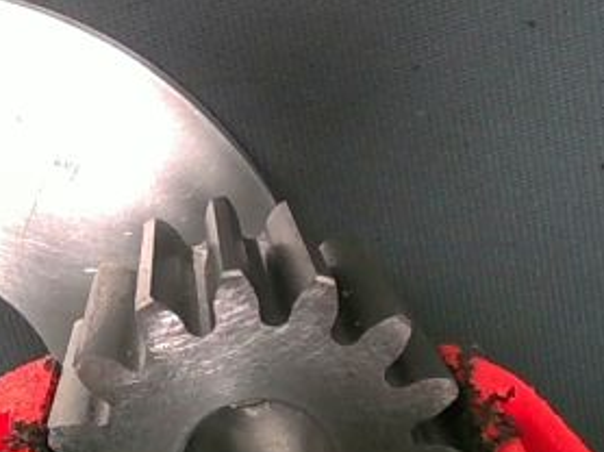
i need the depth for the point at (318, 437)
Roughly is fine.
The camera is separated from the point at (318, 437) by 87 mm.
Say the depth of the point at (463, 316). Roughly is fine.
In camera coordinates, the point at (463, 316) has a depth of 146 mm.
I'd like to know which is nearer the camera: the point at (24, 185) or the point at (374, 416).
Out of the point at (24, 185) and the point at (374, 416), closest to the camera is the point at (374, 416).
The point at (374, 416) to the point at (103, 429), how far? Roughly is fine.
The distance of the point at (374, 416) from the point at (103, 429) is about 26 mm.
